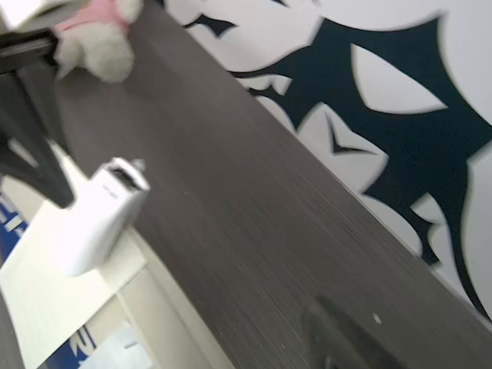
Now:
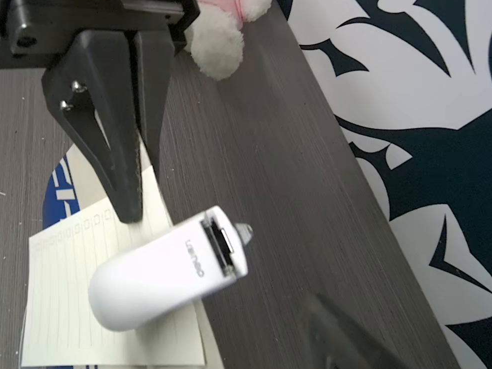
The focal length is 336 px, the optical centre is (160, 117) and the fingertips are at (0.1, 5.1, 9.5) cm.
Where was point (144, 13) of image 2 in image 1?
[18, 55]
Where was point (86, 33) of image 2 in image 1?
out of view
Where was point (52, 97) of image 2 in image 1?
out of view
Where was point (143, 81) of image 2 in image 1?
[36, 101]
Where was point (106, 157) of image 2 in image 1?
[33, 171]
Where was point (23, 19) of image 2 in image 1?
out of view
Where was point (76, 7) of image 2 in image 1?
out of view
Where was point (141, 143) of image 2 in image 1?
[54, 144]
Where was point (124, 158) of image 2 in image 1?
[45, 161]
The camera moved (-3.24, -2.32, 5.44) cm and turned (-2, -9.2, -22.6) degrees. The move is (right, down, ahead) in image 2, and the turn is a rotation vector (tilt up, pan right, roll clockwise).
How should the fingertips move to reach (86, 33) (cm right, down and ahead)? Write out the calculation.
Same point in image 1: out of view, so can't triangulate
Depth ~ 14.0 cm
Right of the camera ~ -3.1 cm
Down from the camera ~ -3.3 cm
Offset = (right, down, depth) - fingertips = (-3.1, -3.3, 14.0) - (0.1, 5.1, 9.5) = (-3.2, -8.4, 4.5) cm
Between the fingers? no
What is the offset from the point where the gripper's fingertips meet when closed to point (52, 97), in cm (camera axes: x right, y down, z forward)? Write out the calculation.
Same point in image 1: out of view, so can't triangulate
Depth ~ 17.6 cm
Right of the camera = (x - centre x) * depth / focal length = (52 - 160) * 17.6 / 336 = -5.7 cm
Down from the camera = (y - centre y) * depth / focal length = (97 - 117) * 17.6 / 336 = -1.0 cm
Offset = (right, down, depth) - fingertips = (-5.7, -1.0, 17.6) - (0.1, 5.1, 9.5) = (-5.8, -6.1, 8.1) cm
Between the fingers? no
